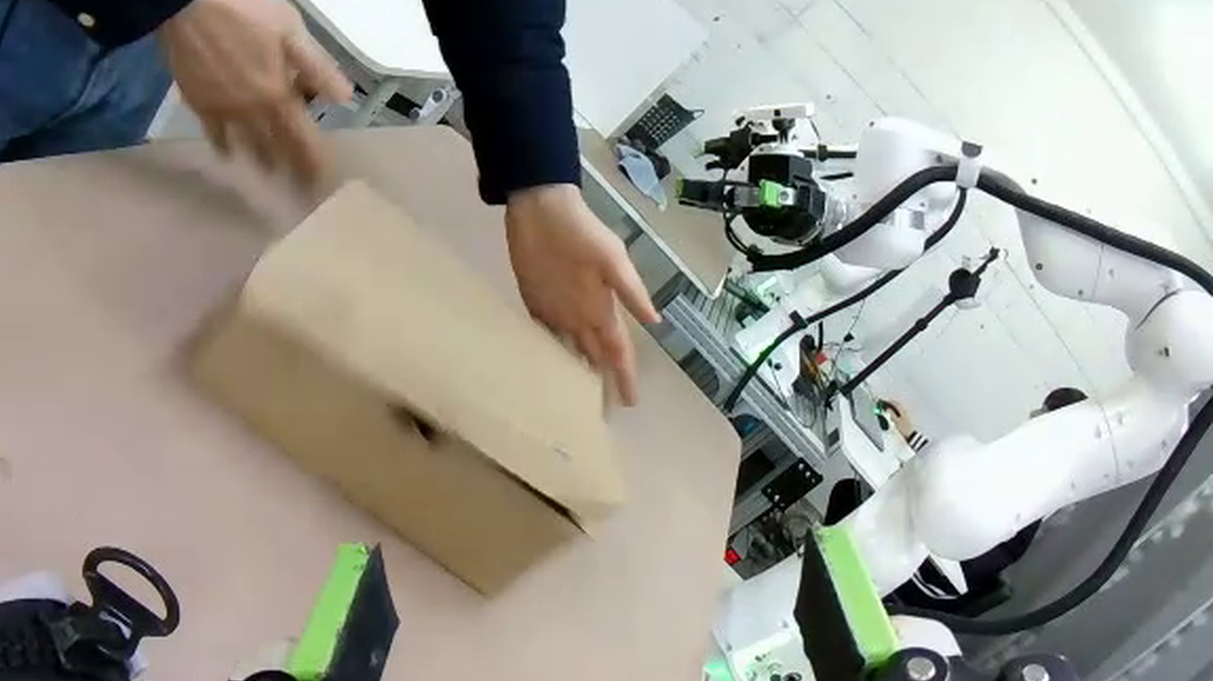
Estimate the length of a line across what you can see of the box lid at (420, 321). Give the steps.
True span ≈ 25.3 cm
Opposite edges: (290, 234), (611, 448)
Span in the image = √((611 − 290)² + (448 − 234)²) = 386 px
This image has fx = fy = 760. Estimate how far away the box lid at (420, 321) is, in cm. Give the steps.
Depth = focal length × true span ÷ span in the image = 760 × 25.3 ÷ 386 = 49.8 cm
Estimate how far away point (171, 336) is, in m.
0.418
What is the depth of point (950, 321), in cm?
318.4
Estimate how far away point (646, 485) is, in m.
0.717
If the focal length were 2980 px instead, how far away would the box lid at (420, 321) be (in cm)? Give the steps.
Depth = focal length × true span ÷ span in the image = 2980 × 25.3 ÷ 386 = 195.3 cm
